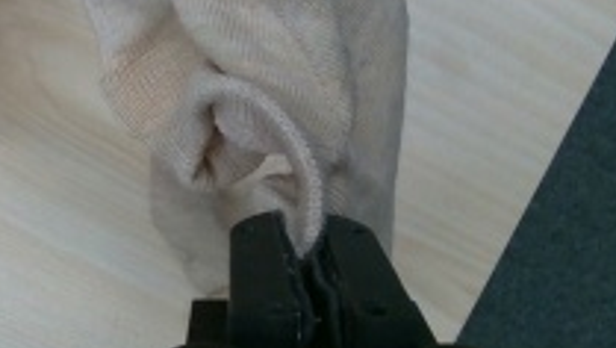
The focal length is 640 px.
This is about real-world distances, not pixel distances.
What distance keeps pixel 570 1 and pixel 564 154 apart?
29.66 inches

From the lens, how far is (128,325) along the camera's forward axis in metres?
0.258

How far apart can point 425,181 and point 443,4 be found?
0.239 ft

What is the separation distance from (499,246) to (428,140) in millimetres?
55

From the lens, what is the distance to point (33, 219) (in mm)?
253

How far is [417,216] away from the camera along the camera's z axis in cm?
27.6

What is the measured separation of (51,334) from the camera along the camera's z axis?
25.4 cm

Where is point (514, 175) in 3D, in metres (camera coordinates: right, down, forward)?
(0.086, 0.001, 0.281)

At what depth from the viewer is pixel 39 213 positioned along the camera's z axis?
0.832 ft

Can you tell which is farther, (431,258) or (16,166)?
(431,258)

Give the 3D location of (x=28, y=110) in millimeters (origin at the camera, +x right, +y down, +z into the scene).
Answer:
(-114, -26, 253)

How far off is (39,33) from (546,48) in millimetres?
209

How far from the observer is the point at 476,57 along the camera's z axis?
0.279m

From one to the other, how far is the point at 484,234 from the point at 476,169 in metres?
0.028

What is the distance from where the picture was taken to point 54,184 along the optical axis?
10.02 inches

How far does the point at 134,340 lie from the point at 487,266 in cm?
15.3

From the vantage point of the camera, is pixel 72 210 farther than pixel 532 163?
No

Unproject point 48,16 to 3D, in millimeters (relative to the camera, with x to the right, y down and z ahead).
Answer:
(-105, -64, 254)

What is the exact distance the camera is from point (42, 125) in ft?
0.833

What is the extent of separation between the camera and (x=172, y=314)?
260 mm
